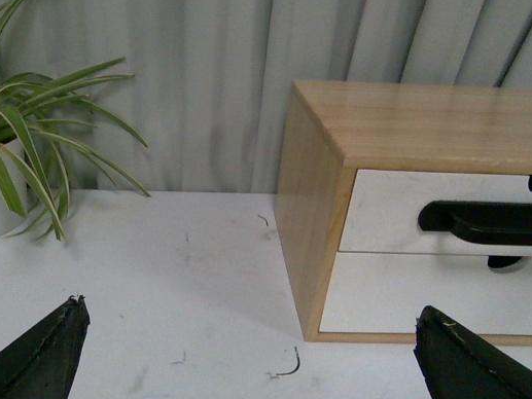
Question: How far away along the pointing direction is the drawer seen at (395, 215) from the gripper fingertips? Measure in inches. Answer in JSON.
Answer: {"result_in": 8.7}

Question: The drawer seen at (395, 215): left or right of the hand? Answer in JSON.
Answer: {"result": "right"}

